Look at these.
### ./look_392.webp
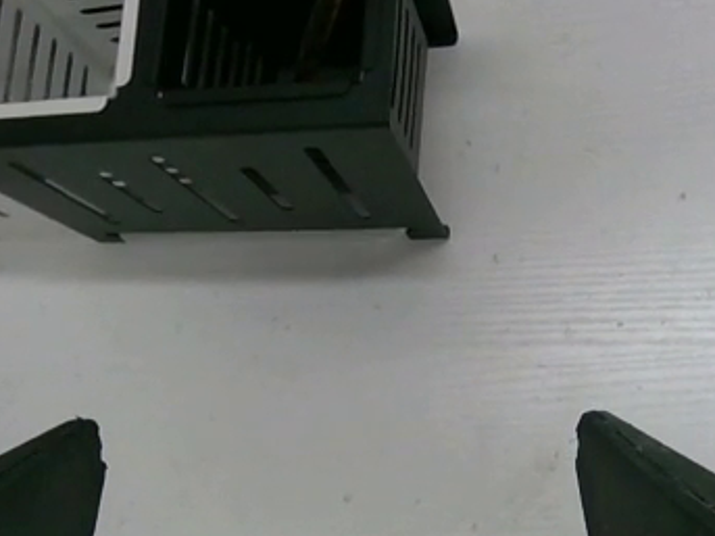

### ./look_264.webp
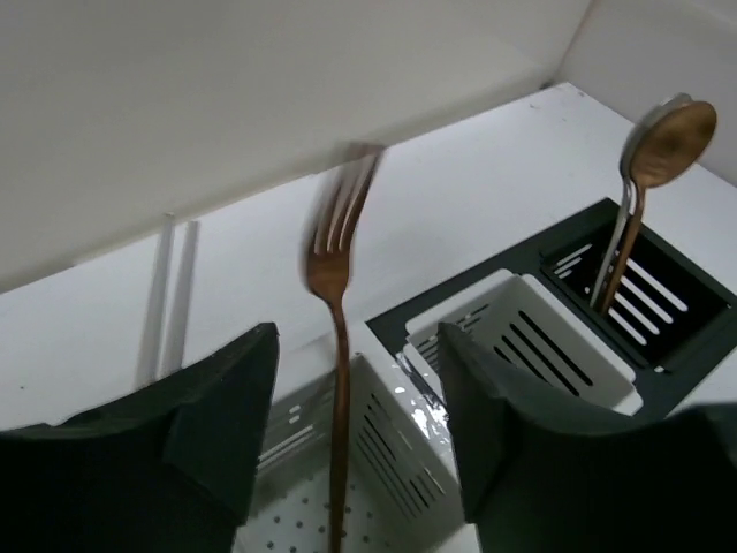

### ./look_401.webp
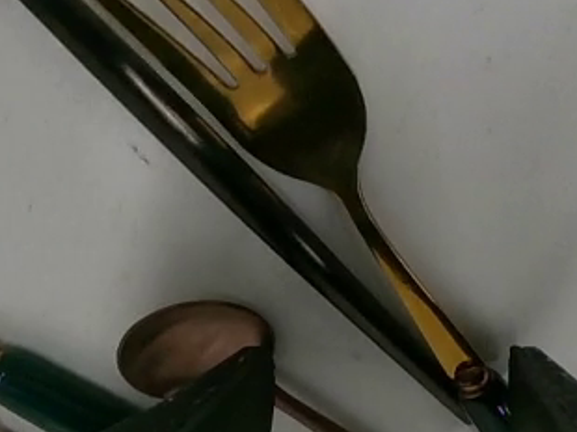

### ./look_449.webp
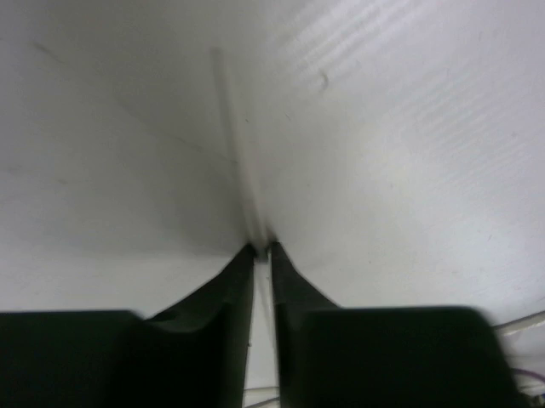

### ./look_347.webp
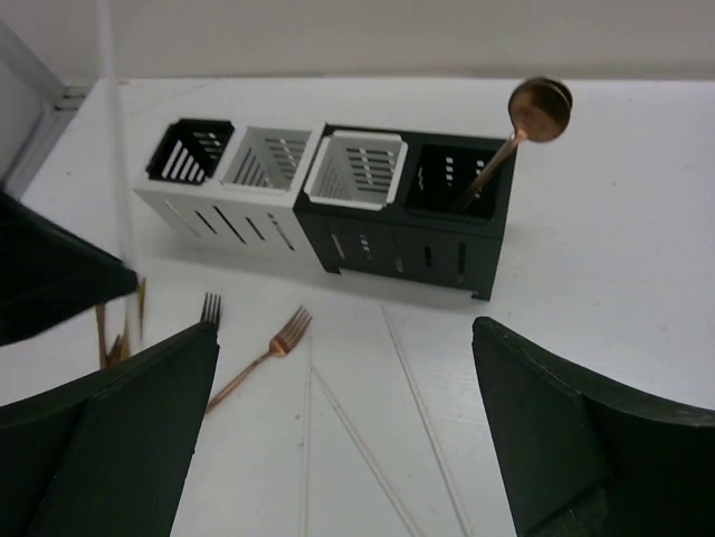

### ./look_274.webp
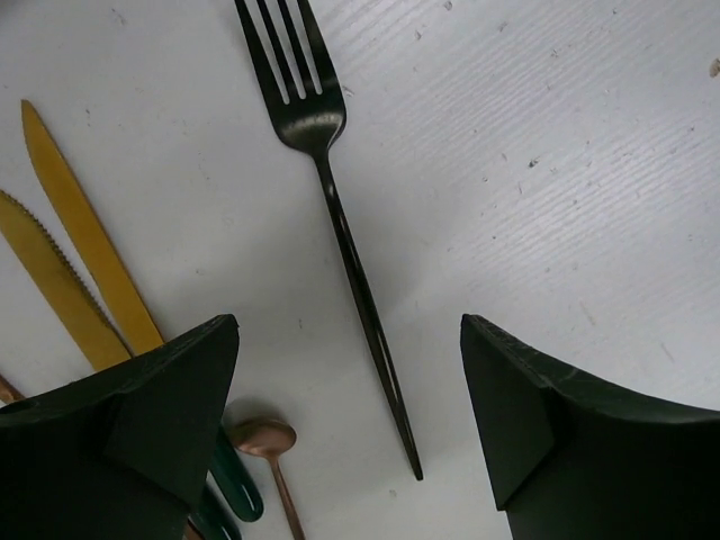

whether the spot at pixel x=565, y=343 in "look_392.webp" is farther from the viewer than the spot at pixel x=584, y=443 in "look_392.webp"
yes

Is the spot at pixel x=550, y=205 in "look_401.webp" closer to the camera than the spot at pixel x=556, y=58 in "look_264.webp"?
yes

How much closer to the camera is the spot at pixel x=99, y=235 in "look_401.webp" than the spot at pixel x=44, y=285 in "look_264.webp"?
187 millimeters

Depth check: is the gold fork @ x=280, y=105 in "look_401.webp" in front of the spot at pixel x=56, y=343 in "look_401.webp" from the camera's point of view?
yes

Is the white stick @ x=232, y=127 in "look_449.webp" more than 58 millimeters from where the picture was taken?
yes

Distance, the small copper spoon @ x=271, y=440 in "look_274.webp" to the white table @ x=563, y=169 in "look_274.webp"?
164 millimeters

